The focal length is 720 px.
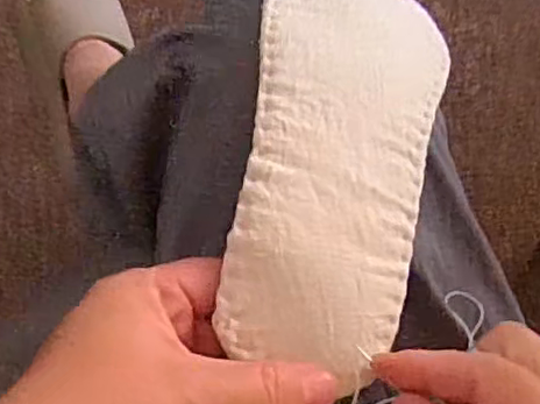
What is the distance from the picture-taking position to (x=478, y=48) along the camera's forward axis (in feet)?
3.250

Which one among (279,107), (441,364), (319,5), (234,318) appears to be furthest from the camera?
(319,5)

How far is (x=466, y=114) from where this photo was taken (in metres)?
1.007

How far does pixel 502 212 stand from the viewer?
998mm

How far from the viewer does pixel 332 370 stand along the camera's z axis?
24.2cm

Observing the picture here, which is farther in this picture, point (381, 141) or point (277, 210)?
point (381, 141)

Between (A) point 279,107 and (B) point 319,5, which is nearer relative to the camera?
(A) point 279,107

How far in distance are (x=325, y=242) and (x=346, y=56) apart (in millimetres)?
86

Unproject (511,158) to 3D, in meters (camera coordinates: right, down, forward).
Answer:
(0.330, -0.059, 0.981)

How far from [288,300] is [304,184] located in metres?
0.043

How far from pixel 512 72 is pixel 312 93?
0.759m

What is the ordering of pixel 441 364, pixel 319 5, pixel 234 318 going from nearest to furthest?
pixel 441 364 → pixel 234 318 → pixel 319 5

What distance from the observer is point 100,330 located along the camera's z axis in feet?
0.740

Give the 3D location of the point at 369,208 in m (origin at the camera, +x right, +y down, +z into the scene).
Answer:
(0.036, 0.003, 0.264)

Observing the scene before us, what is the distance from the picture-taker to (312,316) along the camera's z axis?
24.7 centimetres

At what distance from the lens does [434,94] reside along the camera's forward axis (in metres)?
0.305

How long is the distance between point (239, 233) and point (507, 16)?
83.5cm

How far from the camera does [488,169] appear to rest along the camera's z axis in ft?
3.307

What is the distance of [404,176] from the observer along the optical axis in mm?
275

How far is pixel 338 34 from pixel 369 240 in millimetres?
94

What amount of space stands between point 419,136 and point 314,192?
5.7cm

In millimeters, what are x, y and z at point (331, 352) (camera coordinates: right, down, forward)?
(21, 51, 244)

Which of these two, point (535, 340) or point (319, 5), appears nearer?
point (535, 340)
